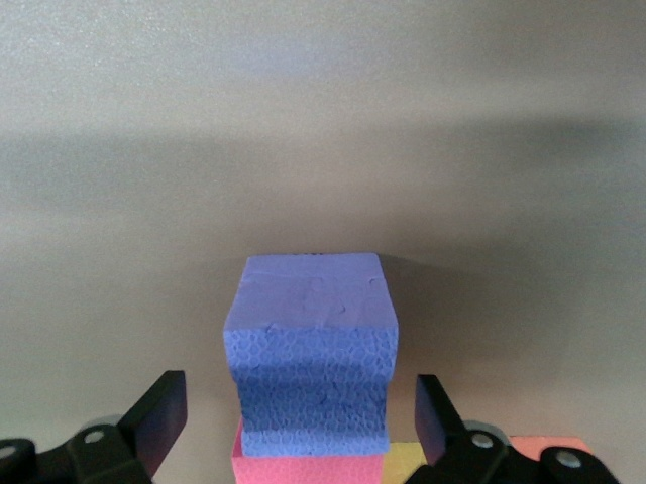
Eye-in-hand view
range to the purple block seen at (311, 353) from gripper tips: 4 cm
